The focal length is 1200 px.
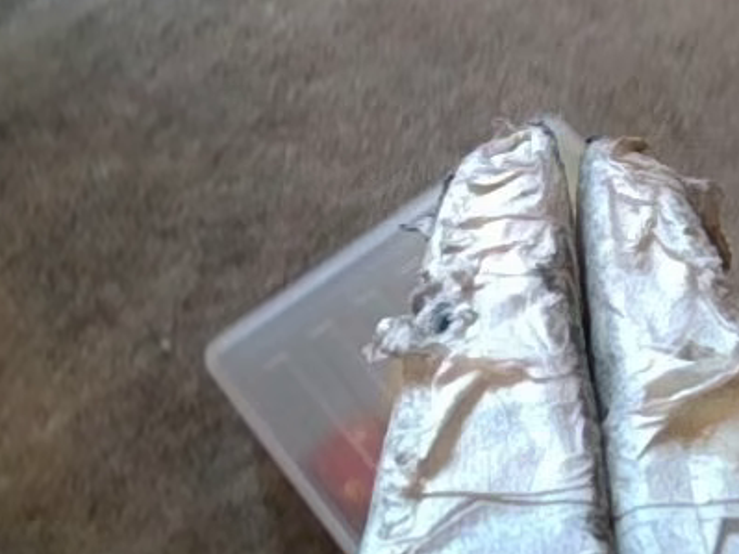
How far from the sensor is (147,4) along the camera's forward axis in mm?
908

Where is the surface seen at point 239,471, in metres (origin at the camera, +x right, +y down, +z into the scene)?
(-0.079, 0.121, 0.754)

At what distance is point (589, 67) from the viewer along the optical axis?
2.849ft

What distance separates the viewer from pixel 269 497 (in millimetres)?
746

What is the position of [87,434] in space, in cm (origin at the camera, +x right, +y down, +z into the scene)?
(-17.6, 9.9, 76.9)

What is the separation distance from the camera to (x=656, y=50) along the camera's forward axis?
873 mm

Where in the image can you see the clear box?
(286, 360)

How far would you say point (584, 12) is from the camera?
0.890m

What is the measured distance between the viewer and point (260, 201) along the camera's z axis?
0.833m

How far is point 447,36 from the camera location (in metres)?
0.884

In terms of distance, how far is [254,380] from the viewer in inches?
27.65
